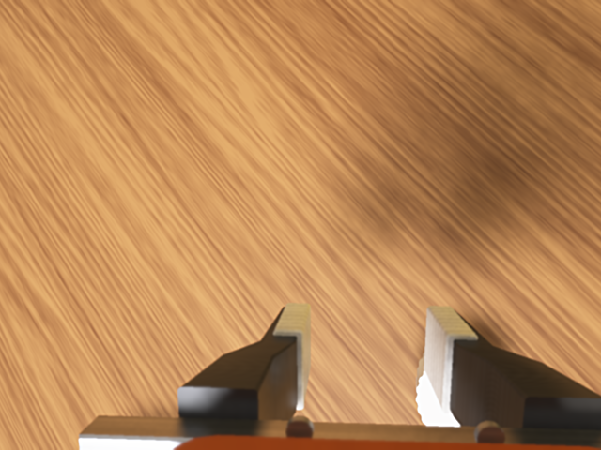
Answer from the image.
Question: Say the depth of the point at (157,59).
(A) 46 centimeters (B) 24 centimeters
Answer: B

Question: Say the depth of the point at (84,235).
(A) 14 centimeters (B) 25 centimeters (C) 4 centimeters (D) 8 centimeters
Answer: B

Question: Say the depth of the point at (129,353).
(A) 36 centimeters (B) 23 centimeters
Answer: B

